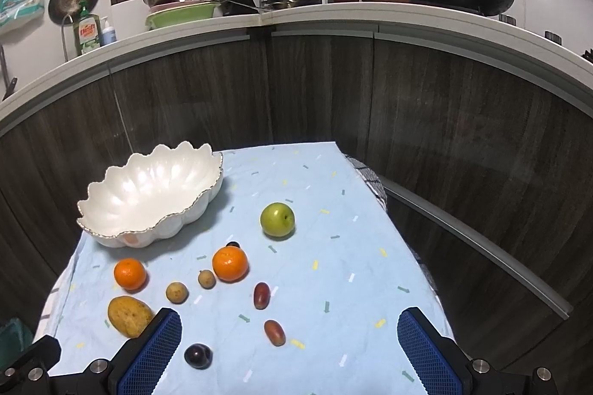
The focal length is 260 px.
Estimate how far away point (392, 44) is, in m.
0.369
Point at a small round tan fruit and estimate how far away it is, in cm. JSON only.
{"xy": [177, 292], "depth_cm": 29.4}
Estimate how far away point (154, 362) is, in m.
0.079
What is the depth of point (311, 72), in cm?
56.6
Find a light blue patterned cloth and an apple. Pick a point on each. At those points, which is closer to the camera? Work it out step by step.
Light blue patterned cloth: at (341, 387), depth ≈ 21.7 cm
Apple: at (276, 218), depth ≈ 35.6 cm
Depths: 21.7 < 35.6
Answer: light blue patterned cloth
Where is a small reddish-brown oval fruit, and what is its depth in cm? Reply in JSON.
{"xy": [262, 294], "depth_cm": 29.4}
